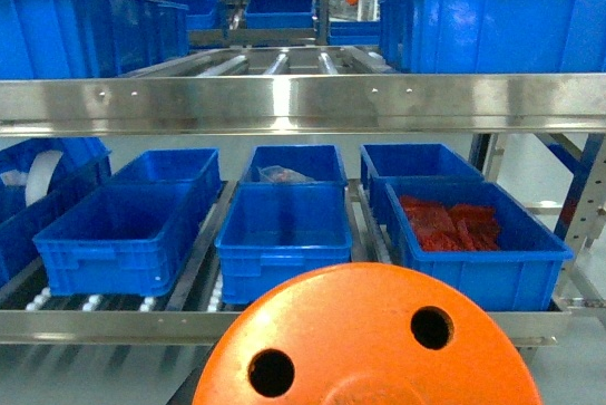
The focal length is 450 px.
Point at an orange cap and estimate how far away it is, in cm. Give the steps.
Pixel: (372, 382)
Endpoints: (201, 375), (530, 375)
Size in pixels = 530 - 201 = 329 px
Real size ~ 5.7 cm
Depth = focal length * real size / size in pixels = 450 * 5.7 / 329 = 7.8 cm
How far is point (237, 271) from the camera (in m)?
1.065
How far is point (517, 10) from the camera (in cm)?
69.2
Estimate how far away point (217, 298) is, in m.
1.144
